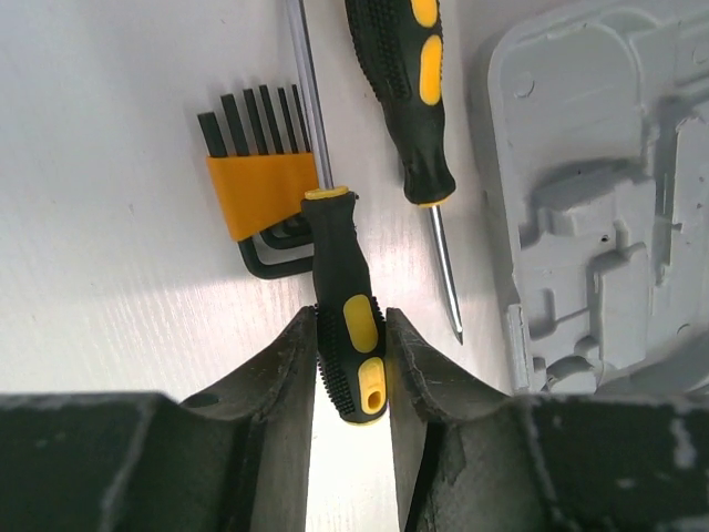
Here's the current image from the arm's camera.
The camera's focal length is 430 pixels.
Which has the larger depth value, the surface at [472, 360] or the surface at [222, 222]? The surface at [472, 360]
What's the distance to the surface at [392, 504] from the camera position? 9.4 inches
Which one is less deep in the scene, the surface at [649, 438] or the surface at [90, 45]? The surface at [649, 438]
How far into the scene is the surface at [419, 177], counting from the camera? 5.7 inches
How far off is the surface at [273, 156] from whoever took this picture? 5.5 inches
